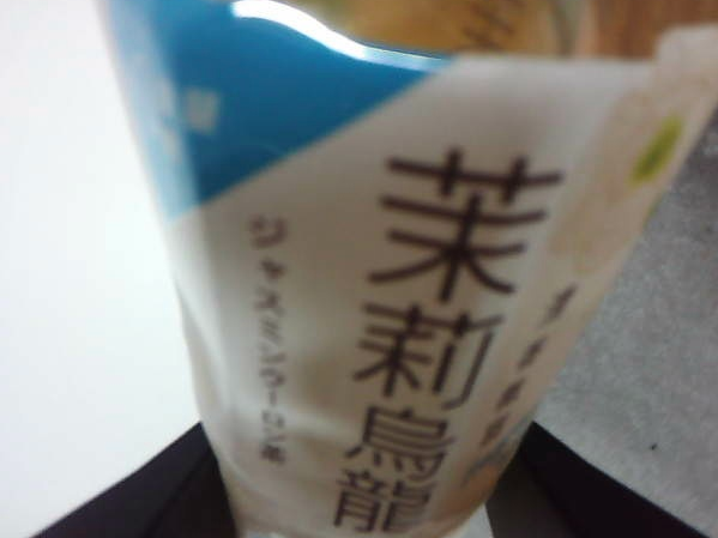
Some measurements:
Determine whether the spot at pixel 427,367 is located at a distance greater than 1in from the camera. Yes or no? Yes
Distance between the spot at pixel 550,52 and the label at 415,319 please Around 2.2in.
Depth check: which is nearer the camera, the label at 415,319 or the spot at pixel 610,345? The label at 415,319 is nearer.
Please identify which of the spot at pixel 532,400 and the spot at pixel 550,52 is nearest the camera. Should be the spot at pixel 550,52.
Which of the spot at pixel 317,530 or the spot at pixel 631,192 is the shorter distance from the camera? Pretty sure it's the spot at pixel 317,530.
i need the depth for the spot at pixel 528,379 It's about 6.3in away.
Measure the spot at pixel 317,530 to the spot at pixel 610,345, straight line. About 9.1in, straight-line.
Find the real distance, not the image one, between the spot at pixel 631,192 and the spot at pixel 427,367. It comes to 3.7in.
